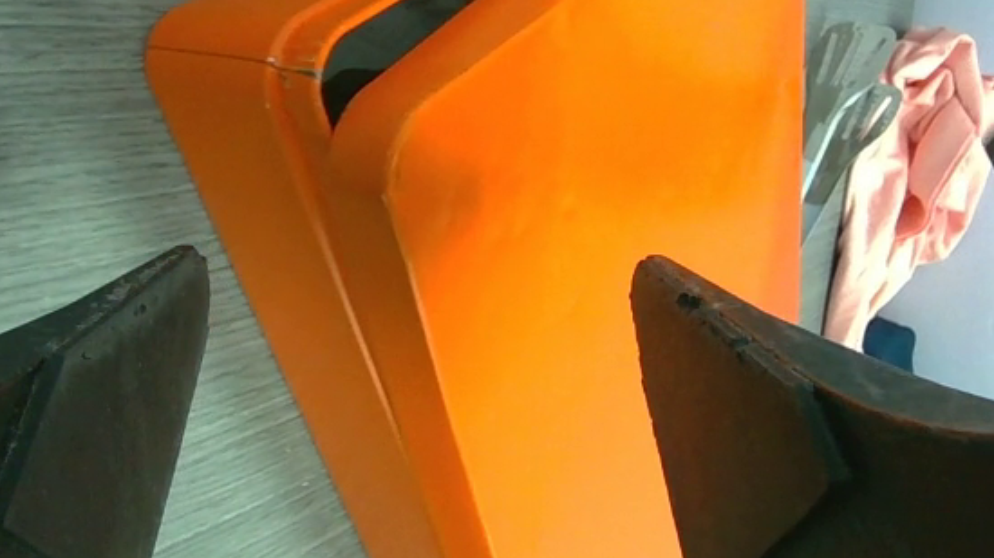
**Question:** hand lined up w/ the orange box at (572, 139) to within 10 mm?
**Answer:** nope

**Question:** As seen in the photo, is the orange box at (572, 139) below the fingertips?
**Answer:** Nope.

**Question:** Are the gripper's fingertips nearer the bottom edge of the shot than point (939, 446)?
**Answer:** Nope.

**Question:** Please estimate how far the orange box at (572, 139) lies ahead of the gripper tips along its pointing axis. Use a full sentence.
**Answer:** The forward offset of the orange box at (572, 139) from the gripper's fingertips along the tool axis is 4 cm.

